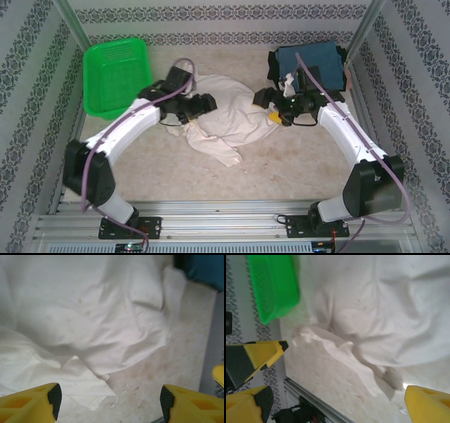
Measured from the fingertips, the teal shirt at x=204, y=269 is 0.420 m away.
